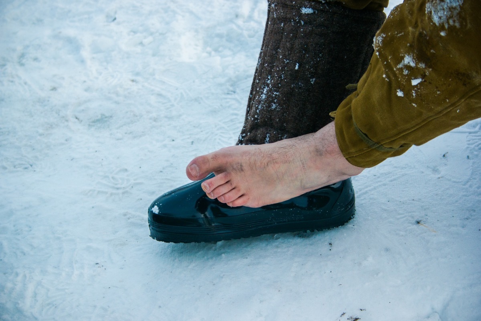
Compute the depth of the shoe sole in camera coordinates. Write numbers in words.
Six hundred eighty millimetres.
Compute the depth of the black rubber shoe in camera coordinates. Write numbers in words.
Six hundred seventy-seven millimetres.
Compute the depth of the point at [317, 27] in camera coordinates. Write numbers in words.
Six hundred sixty millimetres.
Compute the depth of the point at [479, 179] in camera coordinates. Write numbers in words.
Seven hundred fifty-two millimetres.
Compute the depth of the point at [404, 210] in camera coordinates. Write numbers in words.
Seven hundred seventeen millimetres.
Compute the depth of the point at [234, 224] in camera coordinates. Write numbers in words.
Six hundred seventy-six millimetres.
